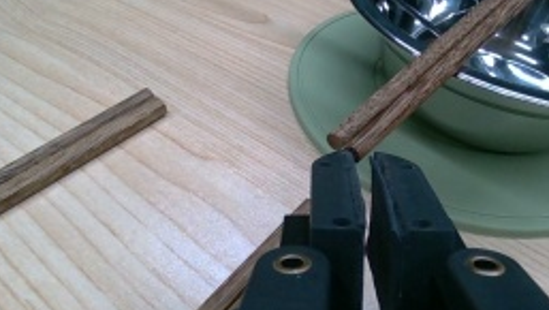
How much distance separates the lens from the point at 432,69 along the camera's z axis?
12.9cm

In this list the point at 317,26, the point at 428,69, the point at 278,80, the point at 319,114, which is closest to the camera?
the point at 428,69

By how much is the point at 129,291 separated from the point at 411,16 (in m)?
0.15

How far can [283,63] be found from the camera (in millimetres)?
225

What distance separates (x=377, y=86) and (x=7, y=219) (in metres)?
0.15

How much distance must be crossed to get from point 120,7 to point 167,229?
14.7cm

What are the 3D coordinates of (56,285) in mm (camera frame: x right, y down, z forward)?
(-62, 38, 139)

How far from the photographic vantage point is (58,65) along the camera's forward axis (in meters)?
0.21

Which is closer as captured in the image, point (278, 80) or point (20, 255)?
point (20, 255)

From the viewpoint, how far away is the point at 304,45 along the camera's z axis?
22.7 cm

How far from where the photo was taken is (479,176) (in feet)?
0.56

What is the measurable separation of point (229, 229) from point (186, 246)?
0.01 meters

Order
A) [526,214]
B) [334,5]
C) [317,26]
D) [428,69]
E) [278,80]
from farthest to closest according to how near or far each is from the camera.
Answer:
[334,5]
[317,26]
[278,80]
[526,214]
[428,69]

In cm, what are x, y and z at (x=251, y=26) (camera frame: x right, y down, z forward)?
(-1.1, -6.6, 24.6)

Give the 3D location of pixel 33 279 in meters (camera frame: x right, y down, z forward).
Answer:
(-0.069, 0.036, 0.141)

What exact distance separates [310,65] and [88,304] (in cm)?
13.6

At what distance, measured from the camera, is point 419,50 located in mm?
141

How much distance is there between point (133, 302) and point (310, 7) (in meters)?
0.19

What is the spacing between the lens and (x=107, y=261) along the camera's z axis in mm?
145

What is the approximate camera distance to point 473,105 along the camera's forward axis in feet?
0.50

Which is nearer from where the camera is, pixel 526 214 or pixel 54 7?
pixel 526 214

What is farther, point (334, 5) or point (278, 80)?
point (334, 5)

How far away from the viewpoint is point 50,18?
0.24 meters
